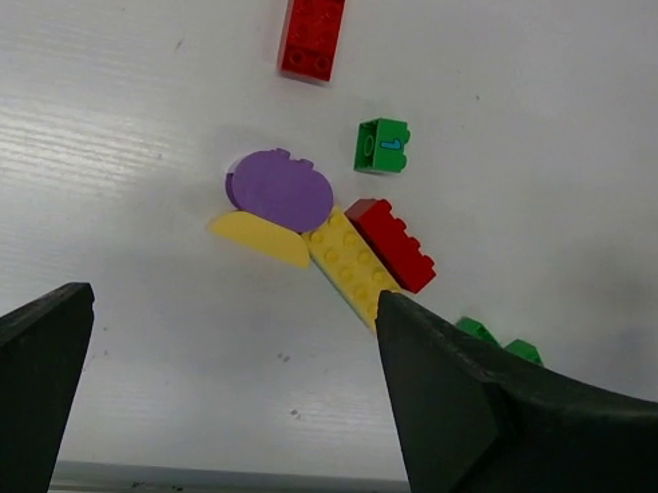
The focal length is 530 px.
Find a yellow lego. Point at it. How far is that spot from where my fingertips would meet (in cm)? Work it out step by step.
Where the fingertips would meet: pixel (231, 298), depth ~ 14.9 cm
Yellow lego: pixel (340, 251), depth ~ 33.4 cm
Forward = object depth - fingertip depth = 33.4 - 14.9 = 18.5 cm
Right of the fingertips ~ 6.2 cm
Down from the fingertips ~ -0.9 cm
Straight-line distance = sqrt(forward**2 + right**2 + down**2) = sqrt(18.5**2 + 6.2**2 + (-0.9)**2) = 19.5 cm
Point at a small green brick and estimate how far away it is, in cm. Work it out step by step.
Pixel: (381, 138)
Edge pixels: (379, 171), (385, 119)
Apparent span = sqrt((385 - 379)**2 + (171 - 119)**2) = 52 px
Physical span ~ 3.1 cm
Distance from the camera = focal length * physical span / apparent span = 530 * 3.1 / 52 = 31.6 cm
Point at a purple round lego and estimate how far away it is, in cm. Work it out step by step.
Pixel: (274, 187)
Edge pixels: (235, 168), (331, 209)
Apparent span = sqrt((331 - 235)**2 + (209 - 168)**2) = 104 px
Physical span ~ 6.3 cm
Distance from the camera = focal length * physical span / apparent span = 530 * 6.3 / 104 = 32.1 cm
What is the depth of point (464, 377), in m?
0.09
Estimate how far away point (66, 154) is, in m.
0.32
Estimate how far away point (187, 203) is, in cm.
33.2
